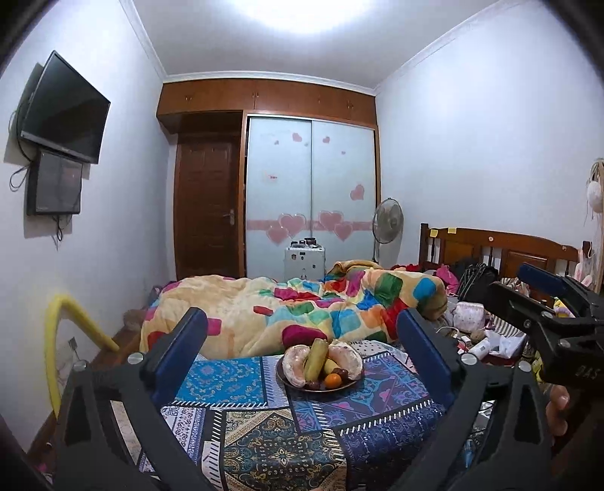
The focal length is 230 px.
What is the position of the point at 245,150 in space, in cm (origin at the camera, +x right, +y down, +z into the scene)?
(-58.2, -95.2, 219.7)

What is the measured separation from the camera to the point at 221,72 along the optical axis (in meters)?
1.96

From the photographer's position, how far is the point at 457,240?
1434mm

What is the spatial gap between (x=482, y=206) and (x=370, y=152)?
157.8 cm

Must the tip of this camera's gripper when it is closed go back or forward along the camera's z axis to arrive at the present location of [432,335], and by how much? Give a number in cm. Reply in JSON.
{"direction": "back", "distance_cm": 4.1}

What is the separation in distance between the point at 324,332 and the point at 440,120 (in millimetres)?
1843

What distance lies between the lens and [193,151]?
262.2cm

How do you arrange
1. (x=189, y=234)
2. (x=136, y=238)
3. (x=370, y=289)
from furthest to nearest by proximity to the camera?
(x=189, y=234), (x=136, y=238), (x=370, y=289)

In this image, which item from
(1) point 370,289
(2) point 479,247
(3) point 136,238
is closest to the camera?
(1) point 370,289

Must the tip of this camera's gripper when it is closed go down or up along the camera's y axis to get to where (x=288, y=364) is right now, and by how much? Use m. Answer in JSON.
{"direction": "down", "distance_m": 0.204}

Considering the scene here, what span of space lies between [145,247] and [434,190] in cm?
277.4

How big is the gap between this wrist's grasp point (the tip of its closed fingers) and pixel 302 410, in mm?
342

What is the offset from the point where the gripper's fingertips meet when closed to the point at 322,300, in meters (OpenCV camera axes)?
(0.095, 0.242, 0.979)

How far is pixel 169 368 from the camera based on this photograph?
0.07 metres

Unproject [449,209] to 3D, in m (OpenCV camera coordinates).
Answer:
(1.138, -0.262, 1.534)

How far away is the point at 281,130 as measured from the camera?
2.27 meters

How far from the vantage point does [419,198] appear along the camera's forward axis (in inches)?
74.36

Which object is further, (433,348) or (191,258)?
(191,258)

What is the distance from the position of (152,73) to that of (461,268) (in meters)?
3.20

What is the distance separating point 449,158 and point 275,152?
167.4cm

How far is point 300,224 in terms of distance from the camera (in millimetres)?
2414

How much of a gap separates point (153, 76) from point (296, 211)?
2.20m

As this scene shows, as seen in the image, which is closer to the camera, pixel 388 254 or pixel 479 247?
pixel 479 247

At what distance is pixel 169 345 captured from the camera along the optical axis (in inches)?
3.13

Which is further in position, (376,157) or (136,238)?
(376,157)

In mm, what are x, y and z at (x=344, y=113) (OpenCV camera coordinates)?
(481, -1499, 2361)

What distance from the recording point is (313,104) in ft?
7.45
